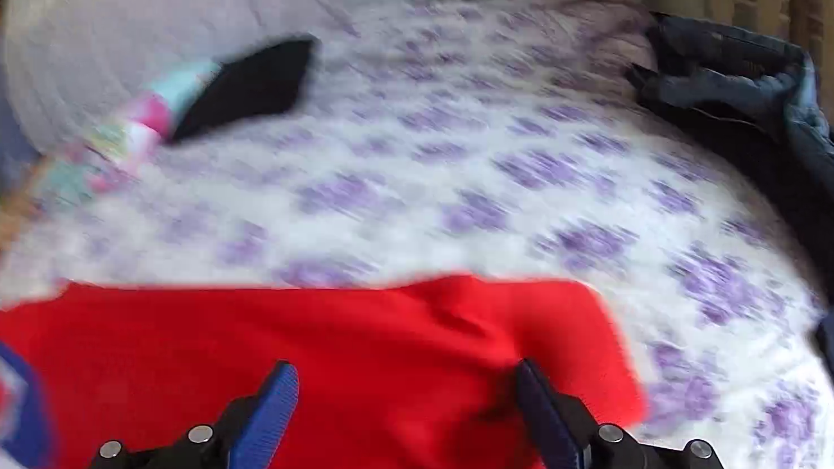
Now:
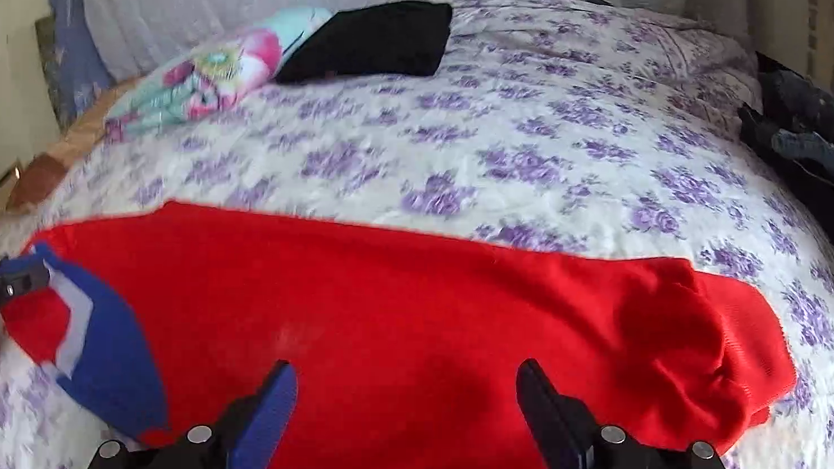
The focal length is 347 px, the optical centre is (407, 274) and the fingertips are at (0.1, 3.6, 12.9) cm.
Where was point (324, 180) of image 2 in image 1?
[176, 244]
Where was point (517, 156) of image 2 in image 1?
[337, 184]
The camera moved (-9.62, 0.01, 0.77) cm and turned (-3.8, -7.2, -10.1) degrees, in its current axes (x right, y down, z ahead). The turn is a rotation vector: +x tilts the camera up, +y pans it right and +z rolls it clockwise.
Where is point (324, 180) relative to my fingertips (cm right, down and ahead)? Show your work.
Same point in image 1: (176, 244)
Lens distortion: too large to triangulate
Depth: about 26.5 cm
Right of the camera: about -6.6 cm
Down from the camera: about -7.5 cm
Offset = (right, down, depth) - fingertips = (-6.6, -7.5, 26.5) - (0.1, 3.6, 12.9) = (-6.7, -11.1, 13.6) cm
Between the fingers? no
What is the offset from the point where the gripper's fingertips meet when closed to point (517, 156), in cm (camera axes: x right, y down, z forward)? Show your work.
Same point in image 1: (337, 184)
Lens distortion: too large to triangulate
Depth: about 26.3 cm
Right of the camera: about 9.0 cm
Down from the camera: about -9.7 cm
Offset = (right, down, depth) - fingertips = (9.0, -9.7, 26.3) - (0.1, 3.6, 12.9) = (8.9, -13.3, 13.4) cm
Between the fingers? no
